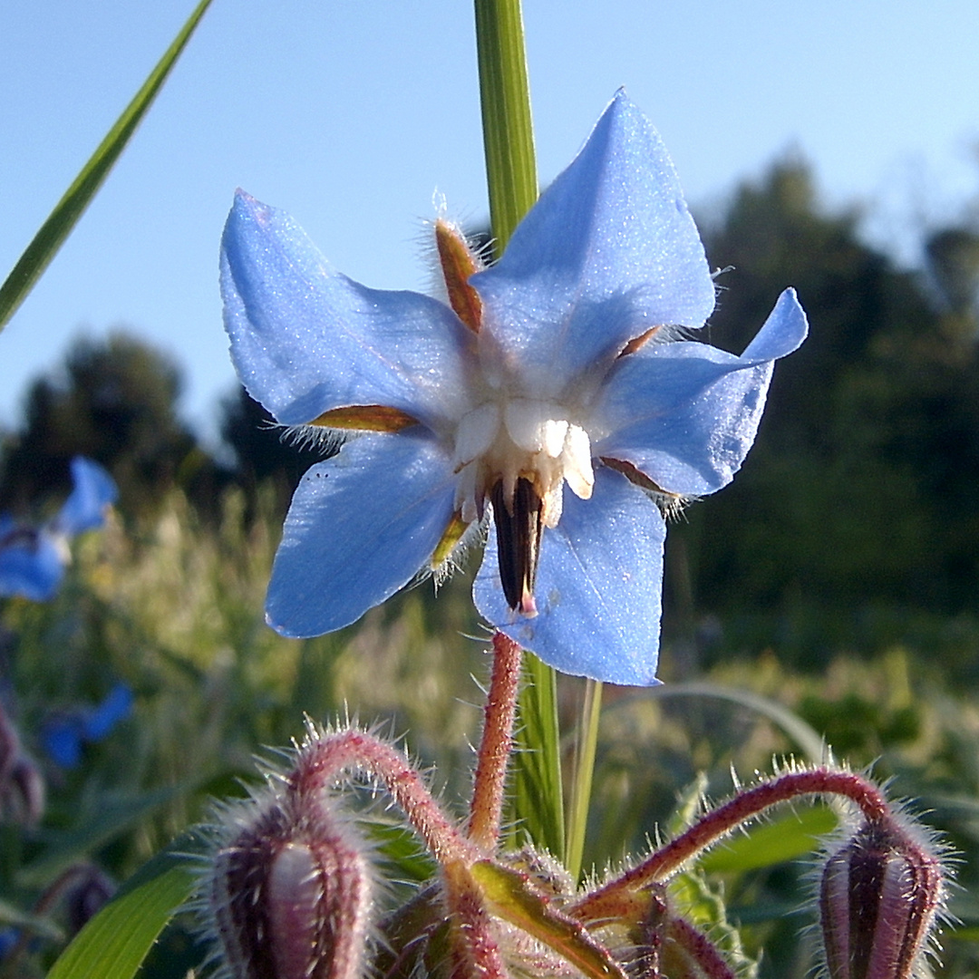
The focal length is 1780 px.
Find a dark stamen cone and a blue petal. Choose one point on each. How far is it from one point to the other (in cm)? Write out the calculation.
Dark stamen cone: pixel (518, 542), depth ≈ 8.0 cm
Blue petal: pixel (600, 256), depth ≈ 7.6 cm
Gap across the image ≈ 1.3 cm
Depth gap = 8.0 - 7.6 = 0.4 cm
Total distance = √(gap across the image² + depth gap²) = √(1.3² + 0.4²) = 1.4 cm
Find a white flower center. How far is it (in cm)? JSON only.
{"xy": [520, 455], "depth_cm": 8.2}
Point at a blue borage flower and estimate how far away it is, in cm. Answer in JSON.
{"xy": [505, 405], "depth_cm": 8.3}
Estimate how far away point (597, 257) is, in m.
0.076
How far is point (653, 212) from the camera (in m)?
0.074
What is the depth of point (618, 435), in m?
0.083
